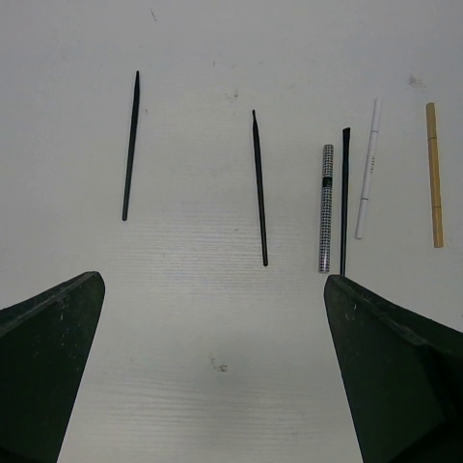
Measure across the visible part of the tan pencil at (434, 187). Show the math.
Real size ≈ 15.3 cm
Edge pixels: (430, 102), (438, 247)
Apparent size = sqrt((438 - 430)^2 + (247 - 102)^2) = 145 px
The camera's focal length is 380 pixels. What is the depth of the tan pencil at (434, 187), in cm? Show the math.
Depth = focal length * real size / apparent size = 380 * 15.3 / 145 = 40.1 cm
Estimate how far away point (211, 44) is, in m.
0.405
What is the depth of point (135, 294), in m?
0.357
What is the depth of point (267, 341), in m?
0.350
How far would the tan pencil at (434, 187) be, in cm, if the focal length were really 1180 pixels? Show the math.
Depth = focal length * real size / apparent size = 1180 * 15.3 / 145 = 124.5 cm
